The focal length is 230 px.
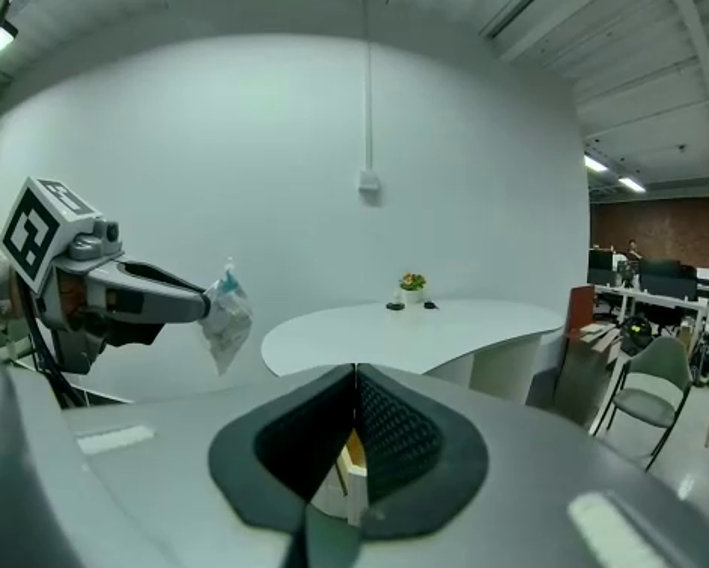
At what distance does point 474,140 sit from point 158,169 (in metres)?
1.669

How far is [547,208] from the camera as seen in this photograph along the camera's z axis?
3.947ft

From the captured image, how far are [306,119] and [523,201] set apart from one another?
1339 mm

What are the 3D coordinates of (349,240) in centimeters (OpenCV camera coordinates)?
(-2.1, -20.0, 102.8)

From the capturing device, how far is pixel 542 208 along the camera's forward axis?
1195 mm

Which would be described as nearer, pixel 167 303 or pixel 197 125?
pixel 167 303

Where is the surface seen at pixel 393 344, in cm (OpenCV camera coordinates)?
(11.7, 18.4, 68.1)

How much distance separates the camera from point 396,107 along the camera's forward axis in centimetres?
93.8

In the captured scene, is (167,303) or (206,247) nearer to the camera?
(167,303)

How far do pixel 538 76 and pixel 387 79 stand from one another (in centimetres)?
137.3

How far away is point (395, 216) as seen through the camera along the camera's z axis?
1043 mm

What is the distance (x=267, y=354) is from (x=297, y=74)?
1.233 metres

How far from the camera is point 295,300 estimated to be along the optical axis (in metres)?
1.037

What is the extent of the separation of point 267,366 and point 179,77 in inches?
56.39

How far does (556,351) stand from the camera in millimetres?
1478

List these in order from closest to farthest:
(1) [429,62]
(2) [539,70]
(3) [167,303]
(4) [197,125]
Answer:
(3) [167,303] → (4) [197,125] → (1) [429,62] → (2) [539,70]

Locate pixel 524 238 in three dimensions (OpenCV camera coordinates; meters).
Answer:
(1.064, -0.257, 1.202)

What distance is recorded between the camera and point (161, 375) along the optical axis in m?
0.993

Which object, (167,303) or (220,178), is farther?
(220,178)

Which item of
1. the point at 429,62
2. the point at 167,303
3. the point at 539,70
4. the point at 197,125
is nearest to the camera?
the point at 167,303

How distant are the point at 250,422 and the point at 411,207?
3.660ft

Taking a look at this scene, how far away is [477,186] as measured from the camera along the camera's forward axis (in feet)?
3.565

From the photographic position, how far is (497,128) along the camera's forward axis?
1.045 m
